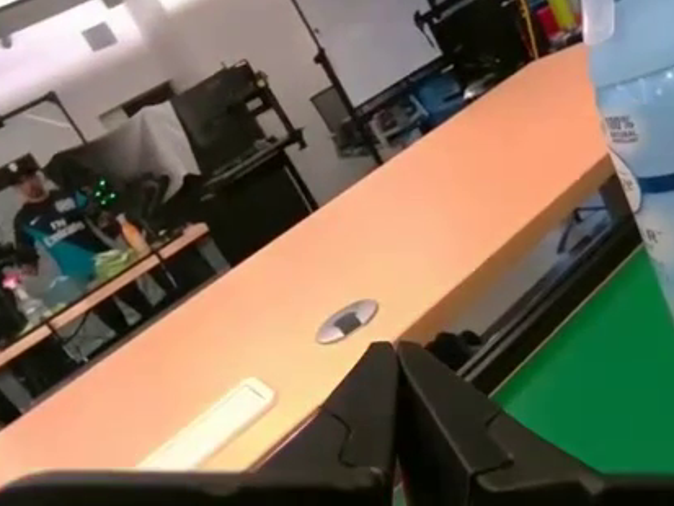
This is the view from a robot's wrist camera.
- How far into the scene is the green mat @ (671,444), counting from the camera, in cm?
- Roughly 26.6 cm.
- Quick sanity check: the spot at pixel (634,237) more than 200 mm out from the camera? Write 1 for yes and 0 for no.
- 1
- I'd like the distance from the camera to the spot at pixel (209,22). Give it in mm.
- 3880 mm.
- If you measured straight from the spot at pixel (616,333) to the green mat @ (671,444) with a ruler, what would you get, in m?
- Approximately 0.108 m.
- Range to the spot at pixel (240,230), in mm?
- Depth: 3264 mm.
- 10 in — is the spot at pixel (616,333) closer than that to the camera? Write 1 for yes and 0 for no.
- 0
